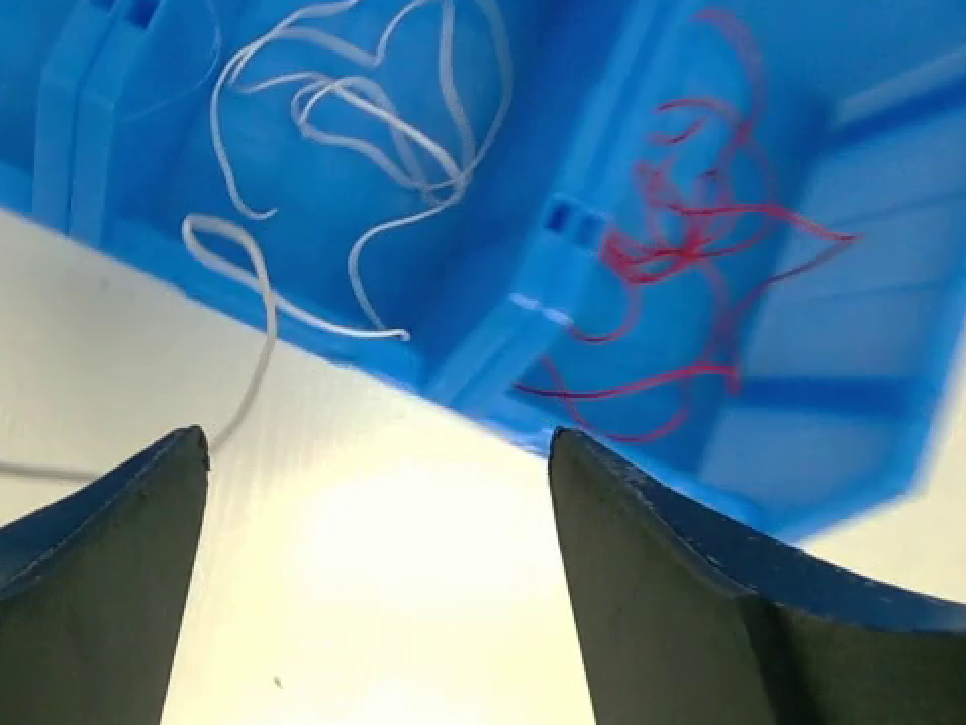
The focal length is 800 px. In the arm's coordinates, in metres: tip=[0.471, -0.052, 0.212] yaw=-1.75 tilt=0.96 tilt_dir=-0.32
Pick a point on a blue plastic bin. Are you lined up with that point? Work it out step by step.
Blue plastic bin: pixel (880, 7)
Going straight down, the gripper lands at: (295, 419)
Gap right in the image ≈ 0.237 m
Gap up in the image ≈ 0.171 m
Image right, in the arm's axes = (cos(yaw), sin(yaw)) = (cos(-1.75), sin(-1.75)) = (-0.178, -0.984)
Image up, in the arm's axes = (-sin(yaw), cos(yaw)) = (0.984, -0.178)
Move = gap right × image right + gap up × image up = 0.237 × (-0.178, -0.984) + 0.171 × (0.984, -0.178) = (0.126, -0.264) m
Goal = tip + move = (0.471, -0.052) + (0.126, -0.264) = (0.597, -0.316) m
Length of the move = √(0.126² + (-0.264)²) = 0.293 m
Lined up (within 0.02 m)? 0.293 ≥ 0.02, so no
